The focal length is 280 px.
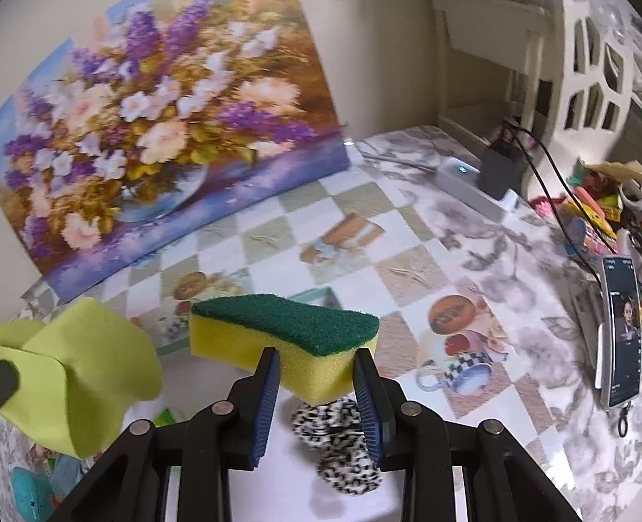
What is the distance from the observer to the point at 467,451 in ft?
0.19

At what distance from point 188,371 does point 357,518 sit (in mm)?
223

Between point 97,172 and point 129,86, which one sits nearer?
point 129,86

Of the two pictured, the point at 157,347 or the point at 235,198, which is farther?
the point at 235,198

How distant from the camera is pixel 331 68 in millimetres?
386

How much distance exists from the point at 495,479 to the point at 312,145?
1.335 ft

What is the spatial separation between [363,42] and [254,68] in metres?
0.21

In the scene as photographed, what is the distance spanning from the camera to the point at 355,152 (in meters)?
0.44

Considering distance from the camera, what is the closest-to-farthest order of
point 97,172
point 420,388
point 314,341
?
point 314,341 < point 420,388 < point 97,172

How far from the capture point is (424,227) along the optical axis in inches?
12.73

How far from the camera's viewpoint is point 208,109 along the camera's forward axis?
0.31 meters

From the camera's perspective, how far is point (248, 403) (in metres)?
0.08

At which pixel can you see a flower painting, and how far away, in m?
(157,128), 0.303 m

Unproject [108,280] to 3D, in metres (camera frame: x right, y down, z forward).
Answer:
(-0.362, 0.026, 0.378)

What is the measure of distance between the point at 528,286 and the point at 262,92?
406 mm

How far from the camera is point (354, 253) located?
31.7 centimetres

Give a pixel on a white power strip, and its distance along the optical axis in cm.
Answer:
(474,184), 31.8 cm

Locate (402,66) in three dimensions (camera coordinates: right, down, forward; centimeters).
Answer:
(15.1, -36.0, 40.9)

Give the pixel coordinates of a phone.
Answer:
[622, 357]

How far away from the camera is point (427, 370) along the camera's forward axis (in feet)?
0.74
